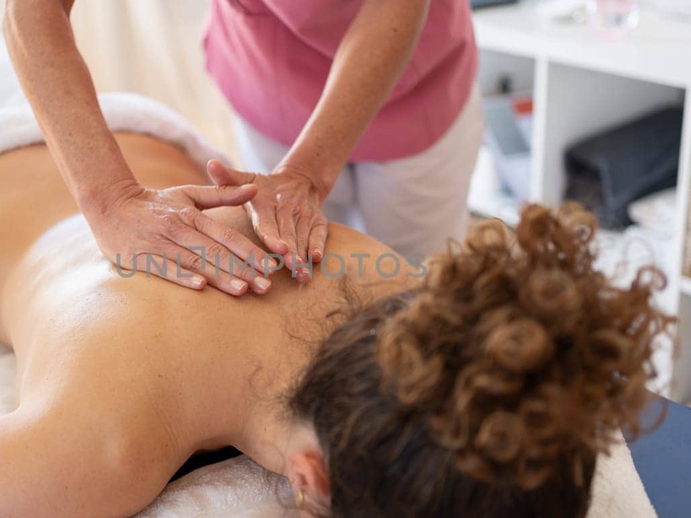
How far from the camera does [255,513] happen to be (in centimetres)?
109

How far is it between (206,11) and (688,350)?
6.14ft

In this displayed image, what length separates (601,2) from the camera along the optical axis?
98.7 inches

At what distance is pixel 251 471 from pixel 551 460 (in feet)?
1.47

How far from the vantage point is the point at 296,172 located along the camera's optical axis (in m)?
1.31

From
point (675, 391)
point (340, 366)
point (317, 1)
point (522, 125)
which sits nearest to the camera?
point (340, 366)

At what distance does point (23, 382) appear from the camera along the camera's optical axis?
1137mm

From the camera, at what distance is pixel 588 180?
2544 mm

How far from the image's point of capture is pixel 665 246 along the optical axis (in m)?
2.38

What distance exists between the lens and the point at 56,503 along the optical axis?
98 centimetres

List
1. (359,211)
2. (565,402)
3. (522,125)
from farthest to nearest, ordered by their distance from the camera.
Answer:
(522,125)
(359,211)
(565,402)

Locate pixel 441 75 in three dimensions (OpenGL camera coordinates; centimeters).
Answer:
(17, 33, -174)

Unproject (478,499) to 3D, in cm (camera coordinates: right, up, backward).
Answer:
(11, -21, -85)

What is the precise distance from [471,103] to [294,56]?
360 millimetres

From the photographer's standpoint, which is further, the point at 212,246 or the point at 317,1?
the point at 317,1

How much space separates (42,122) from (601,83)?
5.38 ft

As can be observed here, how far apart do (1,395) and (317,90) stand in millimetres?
757

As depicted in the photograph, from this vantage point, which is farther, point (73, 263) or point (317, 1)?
point (317, 1)

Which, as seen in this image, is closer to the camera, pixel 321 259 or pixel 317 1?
pixel 321 259

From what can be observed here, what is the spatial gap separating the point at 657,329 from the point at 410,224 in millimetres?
928

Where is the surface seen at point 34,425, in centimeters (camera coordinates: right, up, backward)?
(-33, -17, -99)

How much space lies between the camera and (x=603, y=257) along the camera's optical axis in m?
2.45

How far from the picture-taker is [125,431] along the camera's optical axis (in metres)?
1.01
